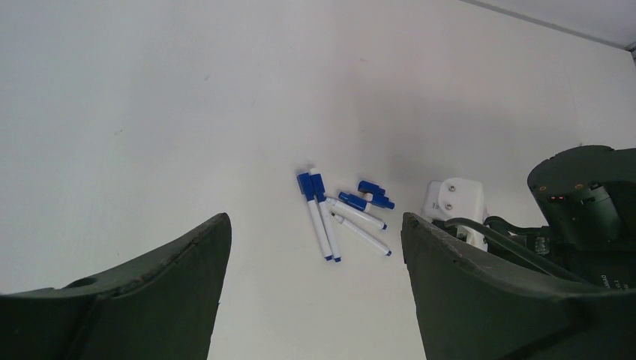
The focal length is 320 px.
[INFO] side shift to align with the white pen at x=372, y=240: Right: 65 millimetres.
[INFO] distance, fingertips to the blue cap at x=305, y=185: 227 millimetres.
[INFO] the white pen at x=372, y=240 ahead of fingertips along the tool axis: 110 millimetres.
